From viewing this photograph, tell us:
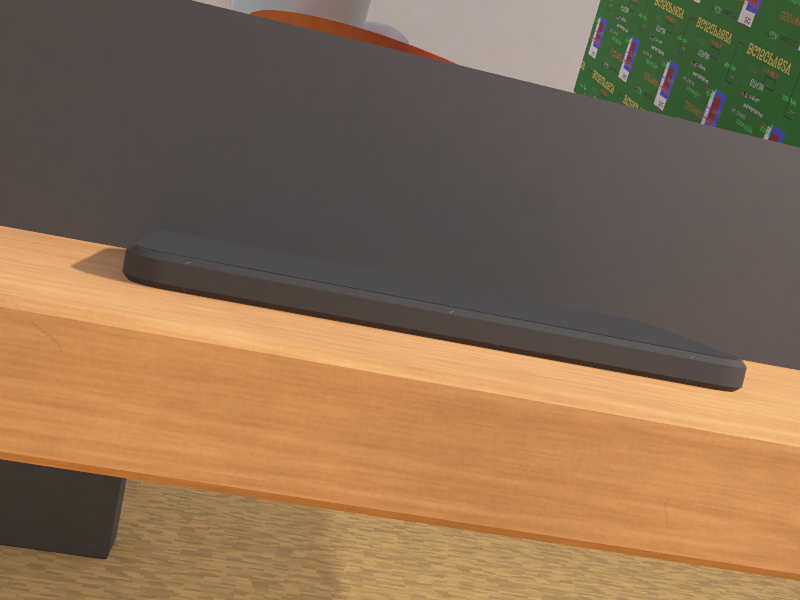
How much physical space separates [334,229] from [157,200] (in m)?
0.054

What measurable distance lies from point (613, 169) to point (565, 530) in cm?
16.3

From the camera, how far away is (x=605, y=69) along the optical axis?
59.5cm

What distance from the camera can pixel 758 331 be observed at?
1.119 ft

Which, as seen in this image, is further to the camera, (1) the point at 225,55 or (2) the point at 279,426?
(1) the point at 225,55

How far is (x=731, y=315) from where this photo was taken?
0.338 metres

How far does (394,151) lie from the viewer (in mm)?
305

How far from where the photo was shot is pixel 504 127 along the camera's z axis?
0.312m

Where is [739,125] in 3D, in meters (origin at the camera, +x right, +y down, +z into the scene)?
(0.152, -0.078, 0.441)

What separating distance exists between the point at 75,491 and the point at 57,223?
1725mm

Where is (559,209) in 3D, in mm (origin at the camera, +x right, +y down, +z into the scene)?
(52, -29, 320)

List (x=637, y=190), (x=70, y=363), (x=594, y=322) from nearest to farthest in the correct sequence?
(x=70, y=363) < (x=594, y=322) < (x=637, y=190)

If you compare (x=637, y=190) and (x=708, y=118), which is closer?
(x=637, y=190)

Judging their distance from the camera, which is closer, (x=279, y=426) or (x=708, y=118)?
(x=279, y=426)

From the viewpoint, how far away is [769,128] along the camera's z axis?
0.418m

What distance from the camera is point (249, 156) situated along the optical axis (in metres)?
0.296

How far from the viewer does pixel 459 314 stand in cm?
22.7

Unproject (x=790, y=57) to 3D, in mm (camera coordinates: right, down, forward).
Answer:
(163, -101, 410)

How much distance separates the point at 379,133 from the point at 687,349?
118 mm

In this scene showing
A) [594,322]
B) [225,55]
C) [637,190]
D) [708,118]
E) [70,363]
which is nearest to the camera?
[70,363]

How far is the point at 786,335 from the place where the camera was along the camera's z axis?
34.4 cm

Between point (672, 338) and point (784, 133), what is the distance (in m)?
0.183

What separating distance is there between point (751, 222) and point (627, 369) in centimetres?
12.7
